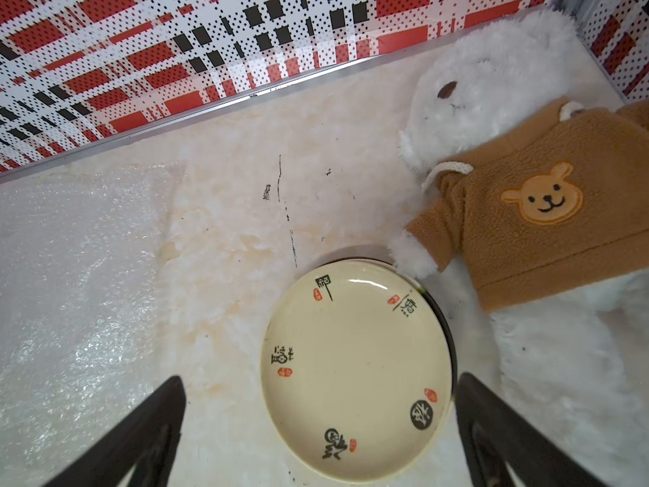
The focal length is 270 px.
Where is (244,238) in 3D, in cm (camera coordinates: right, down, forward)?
(-9.5, -0.6, 31.9)

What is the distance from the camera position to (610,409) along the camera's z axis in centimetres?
15.8

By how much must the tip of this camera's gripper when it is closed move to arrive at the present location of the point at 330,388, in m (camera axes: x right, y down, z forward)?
(0.009, 0.070, 0.146)

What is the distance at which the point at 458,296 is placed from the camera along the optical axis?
25.3 centimetres

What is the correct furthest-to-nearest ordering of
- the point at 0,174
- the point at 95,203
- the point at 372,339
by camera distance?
the point at 0,174 > the point at 95,203 > the point at 372,339

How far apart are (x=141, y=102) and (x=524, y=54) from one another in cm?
52.0

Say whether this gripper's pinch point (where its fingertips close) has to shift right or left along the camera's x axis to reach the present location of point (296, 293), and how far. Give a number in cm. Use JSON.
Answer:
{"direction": "left", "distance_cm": 2.3}

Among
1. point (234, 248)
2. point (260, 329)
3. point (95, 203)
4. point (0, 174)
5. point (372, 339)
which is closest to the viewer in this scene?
point (372, 339)

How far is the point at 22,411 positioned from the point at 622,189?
1.865ft

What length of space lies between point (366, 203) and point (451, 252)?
0.11 metres

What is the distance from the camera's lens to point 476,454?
86mm

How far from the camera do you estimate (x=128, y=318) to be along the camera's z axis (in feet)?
1.01

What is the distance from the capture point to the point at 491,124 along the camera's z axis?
7.88 inches

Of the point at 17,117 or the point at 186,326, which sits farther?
the point at 17,117

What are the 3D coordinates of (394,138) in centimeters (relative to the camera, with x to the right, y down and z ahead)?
(8.3, -11.7, 32.9)

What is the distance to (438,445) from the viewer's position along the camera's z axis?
0.22 metres

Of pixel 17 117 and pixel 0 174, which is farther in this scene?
pixel 0 174

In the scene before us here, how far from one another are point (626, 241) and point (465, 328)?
116 mm

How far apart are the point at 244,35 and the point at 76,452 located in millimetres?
504

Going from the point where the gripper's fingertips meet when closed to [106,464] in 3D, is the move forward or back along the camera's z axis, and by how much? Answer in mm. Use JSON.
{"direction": "back", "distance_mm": 36}

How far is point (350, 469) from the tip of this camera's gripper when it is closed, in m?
0.15

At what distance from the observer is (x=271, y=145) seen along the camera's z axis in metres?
0.36

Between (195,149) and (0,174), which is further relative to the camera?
(0,174)

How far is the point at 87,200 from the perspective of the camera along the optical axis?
1.297ft

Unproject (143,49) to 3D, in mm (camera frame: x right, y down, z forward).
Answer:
(-259, -258, 371)

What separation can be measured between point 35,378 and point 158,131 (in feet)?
1.16

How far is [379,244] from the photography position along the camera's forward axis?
0.939 feet
